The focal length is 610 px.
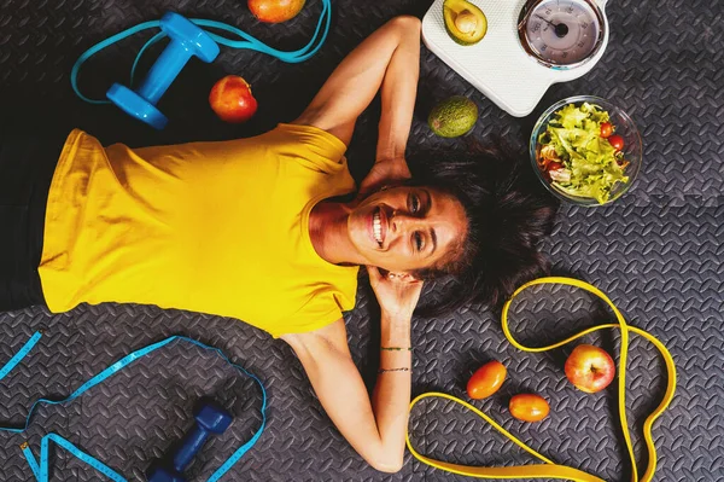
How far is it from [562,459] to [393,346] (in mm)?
452

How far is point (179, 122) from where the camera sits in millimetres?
1319

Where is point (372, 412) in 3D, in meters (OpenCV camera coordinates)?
(0.02, 0.34, 1.20)

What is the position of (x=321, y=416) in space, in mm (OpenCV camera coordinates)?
(-86, 374, 1311)

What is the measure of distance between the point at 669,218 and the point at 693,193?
0.25 feet

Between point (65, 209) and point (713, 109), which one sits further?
point (713, 109)

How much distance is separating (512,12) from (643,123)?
388 mm

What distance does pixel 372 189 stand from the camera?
1.17 meters

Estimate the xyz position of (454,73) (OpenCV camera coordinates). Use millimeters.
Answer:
(204, -371, 1356)

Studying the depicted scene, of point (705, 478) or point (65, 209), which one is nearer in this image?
point (65, 209)

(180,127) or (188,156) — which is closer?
(188,156)

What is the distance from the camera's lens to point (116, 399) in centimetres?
131

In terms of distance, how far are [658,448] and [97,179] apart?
1.26 metres

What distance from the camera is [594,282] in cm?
134

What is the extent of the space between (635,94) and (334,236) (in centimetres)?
79

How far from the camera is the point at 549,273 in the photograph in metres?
1.33

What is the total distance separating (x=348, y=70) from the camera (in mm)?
1205

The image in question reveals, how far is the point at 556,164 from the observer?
4.04 feet

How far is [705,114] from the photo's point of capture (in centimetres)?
136

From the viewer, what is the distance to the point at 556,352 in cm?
133

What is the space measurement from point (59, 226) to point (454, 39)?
0.84 metres
